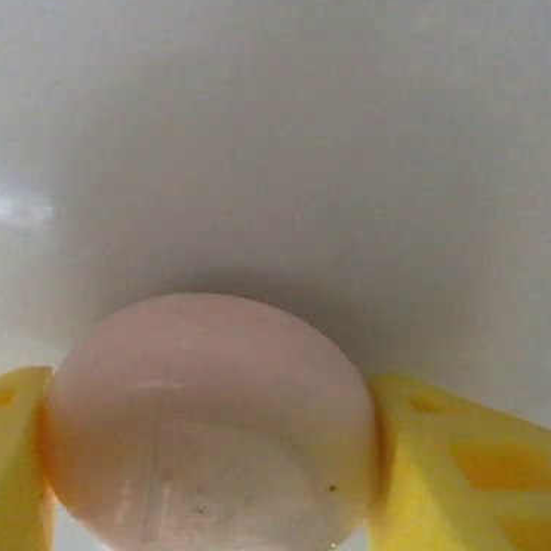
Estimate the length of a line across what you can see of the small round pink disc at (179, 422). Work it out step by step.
Actual size ≈ 4.3 cm
Opposite edges: (49, 422), (372, 422)
Apparent size = 372 - 49 = 323 px
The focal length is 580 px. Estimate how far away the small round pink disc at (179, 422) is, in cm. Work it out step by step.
Depth = focal length · actual size / apparent size = 580 · 4.3 / 323 = 7.7 cm
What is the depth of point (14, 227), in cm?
9.3
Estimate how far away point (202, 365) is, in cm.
7.3
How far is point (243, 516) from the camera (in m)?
0.075
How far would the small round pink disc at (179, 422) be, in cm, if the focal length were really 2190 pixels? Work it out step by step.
Depth = focal length · actual size / apparent size = 2190 · 4.3 / 323 = 29.2 cm
